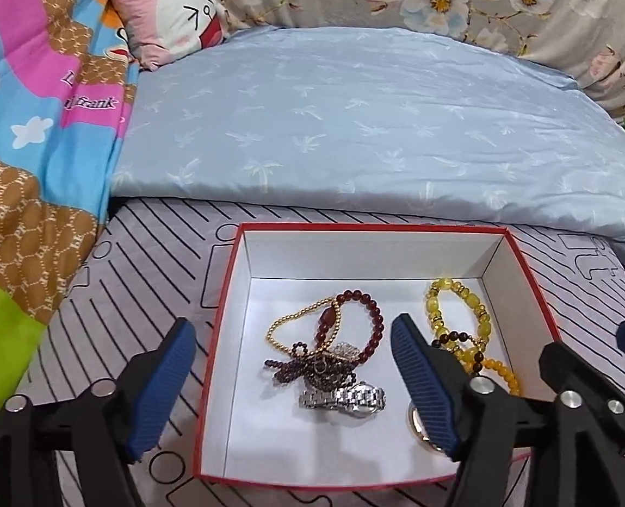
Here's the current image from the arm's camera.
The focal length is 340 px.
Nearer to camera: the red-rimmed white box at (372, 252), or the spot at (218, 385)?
the spot at (218, 385)
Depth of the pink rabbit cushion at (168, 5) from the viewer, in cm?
58.4 cm
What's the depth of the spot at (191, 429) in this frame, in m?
0.198 m
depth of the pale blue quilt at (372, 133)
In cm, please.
41.7 cm
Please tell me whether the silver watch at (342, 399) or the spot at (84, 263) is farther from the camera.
the spot at (84, 263)
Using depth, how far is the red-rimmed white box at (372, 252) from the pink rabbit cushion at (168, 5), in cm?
77.3 cm
